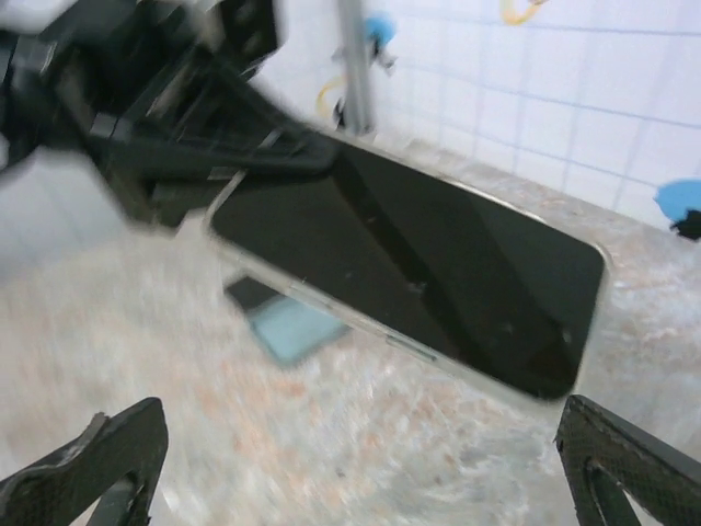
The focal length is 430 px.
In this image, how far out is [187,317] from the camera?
453 millimetres

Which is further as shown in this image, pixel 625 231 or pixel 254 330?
pixel 625 231

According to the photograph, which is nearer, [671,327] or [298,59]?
[671,327]

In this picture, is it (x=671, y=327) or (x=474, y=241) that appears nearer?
(x=474, y=241)

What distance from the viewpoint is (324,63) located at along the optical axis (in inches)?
29.71

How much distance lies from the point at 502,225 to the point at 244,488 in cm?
25.8

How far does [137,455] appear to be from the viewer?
0.083 meters

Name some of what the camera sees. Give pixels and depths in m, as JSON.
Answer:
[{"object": "light blue cased phone", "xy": [287, 328], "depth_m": 0.419}]

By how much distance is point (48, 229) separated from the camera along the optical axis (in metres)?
0.608

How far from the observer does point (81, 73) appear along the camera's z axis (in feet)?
0.511

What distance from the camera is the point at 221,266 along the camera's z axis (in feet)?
1.693

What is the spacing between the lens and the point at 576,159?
0.537m

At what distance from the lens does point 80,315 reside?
0.477 m

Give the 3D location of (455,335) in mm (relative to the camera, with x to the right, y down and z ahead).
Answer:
(34, 25, 146)

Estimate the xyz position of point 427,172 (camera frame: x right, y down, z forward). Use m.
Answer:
(0.031, -0.038, 0.180)

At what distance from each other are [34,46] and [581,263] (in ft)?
0.689

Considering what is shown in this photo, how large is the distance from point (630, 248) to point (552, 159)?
167mm

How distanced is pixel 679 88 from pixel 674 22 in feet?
0.198
